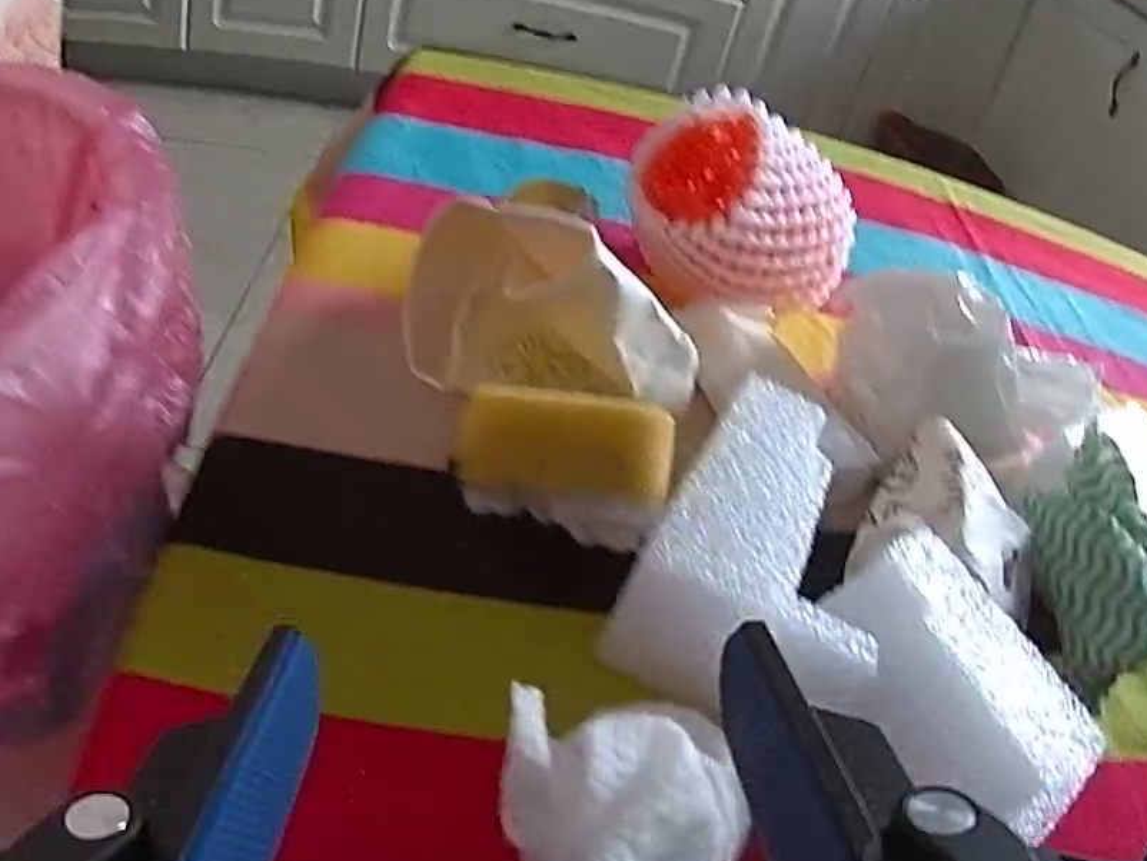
the yellow sponge camera range (centimetres) = 21.1
gripper opening for the yellow sponge (centimetres) = 2.5
the yellow sponge long side (centimetres) = 5.3
sensor-to-white tissue at 624,820 distance (centimetres) = 15.0
